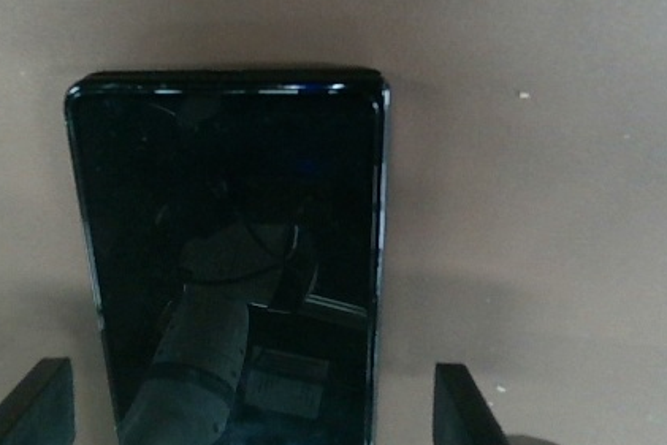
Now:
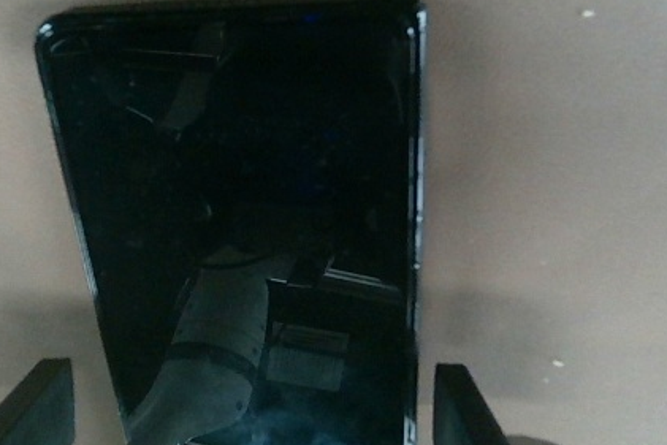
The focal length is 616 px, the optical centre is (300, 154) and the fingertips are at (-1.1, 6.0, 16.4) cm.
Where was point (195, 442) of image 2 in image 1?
out of view
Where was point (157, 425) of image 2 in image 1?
[136, 443]
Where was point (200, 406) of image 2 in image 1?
[177, 427]
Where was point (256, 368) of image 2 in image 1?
[234, 391]
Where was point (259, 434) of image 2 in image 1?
out of view
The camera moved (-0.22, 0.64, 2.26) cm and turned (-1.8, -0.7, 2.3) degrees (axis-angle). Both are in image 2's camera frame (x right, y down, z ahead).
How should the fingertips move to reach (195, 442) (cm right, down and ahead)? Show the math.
Same point in image 1: out of view, so can't triangulate
Depth by eye: about 14.9 cm
Right of the camera = (x - centre x) * depth / focal length = (195 - 300) * 14.9 / 616 = -2.5 cm
Down from the camera = (y - centre y) * depth / focal length = (442 - 154) * 14.9 / 616 = 7.0 cm
From the fingertips = (right, down, depth) - fingertips = (-2.5, 7.0, 14.9) - (-1.1, 6.0, 16.4) = (-1.4, 1.0, -1.5) cm
Would the fingertips close on that exact spot? yes
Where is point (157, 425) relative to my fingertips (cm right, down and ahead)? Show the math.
Same point in image 1: (136, 443)
Lens distortion: small
With the camera's turn undone = (136, 443) rotated by (1.8, 0.7, -2.3) degrees = (157, 425)
Parallax in x = 157 - 157 = 0 px, too small to triangulate
Depth by eye: about 14.8 cm
Right of the camera = (x - centre x) * depth / focal length = (157 - 300) * 14.8 / 616 = -3.4 cm
Down from the camera = (y - centre y) * depth / focal length = (425 - 154) * 14.8 / 616 = 6.5 cm
From the fingertips = (right, down, depth) - fingertips = (-3.4, 6.5, 14.8) - (-1.1, 6.0, 16.4) = (-2.3, 0.5, -1.6) cm
Would the fingertips close on that exact spot? maybe
